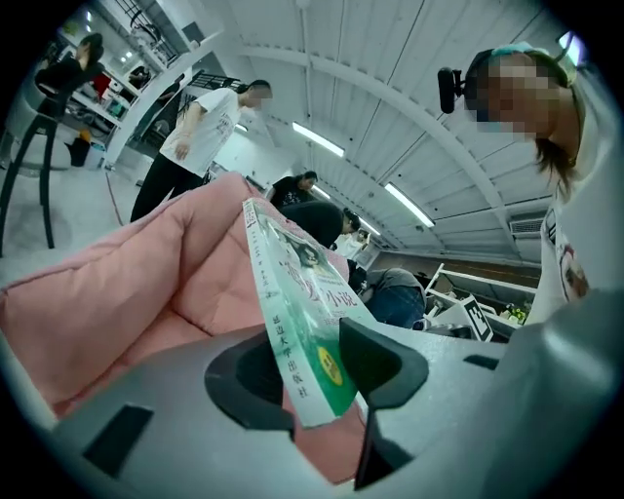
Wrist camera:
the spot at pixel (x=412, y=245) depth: 4.57 m
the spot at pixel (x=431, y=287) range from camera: 2.21 m
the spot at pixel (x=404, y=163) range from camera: 2.12 m
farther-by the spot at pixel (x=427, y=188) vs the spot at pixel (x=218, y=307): 1.81 m
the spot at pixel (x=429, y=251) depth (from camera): 3.55 m
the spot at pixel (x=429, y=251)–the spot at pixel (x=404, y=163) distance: 2.77 m
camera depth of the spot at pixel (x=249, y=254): 0.50 m
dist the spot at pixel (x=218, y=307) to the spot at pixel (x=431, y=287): 3.11 m
